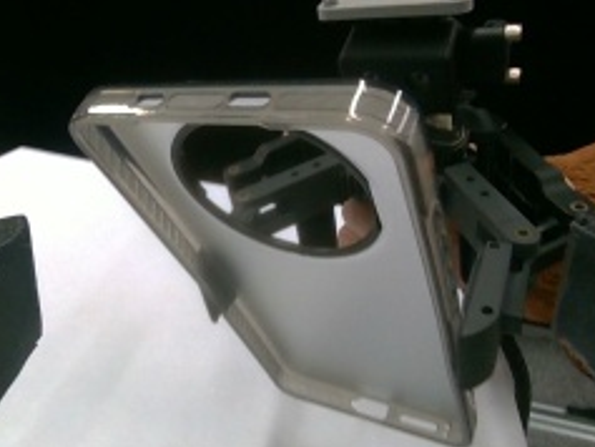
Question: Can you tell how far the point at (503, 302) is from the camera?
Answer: Approx. 155 mm

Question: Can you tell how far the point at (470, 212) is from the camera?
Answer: Approx. 192 mm

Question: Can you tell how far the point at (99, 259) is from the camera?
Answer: Approx. 399 mm

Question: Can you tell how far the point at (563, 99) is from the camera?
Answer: Approx. 1023 mm

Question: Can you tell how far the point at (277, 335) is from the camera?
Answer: Approx. 212 mm

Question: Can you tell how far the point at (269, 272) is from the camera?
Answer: Approx. 165 mm

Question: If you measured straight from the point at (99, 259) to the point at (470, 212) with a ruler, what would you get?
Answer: Approx. 295 mm

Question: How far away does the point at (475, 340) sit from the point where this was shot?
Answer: Approx. 146 mm

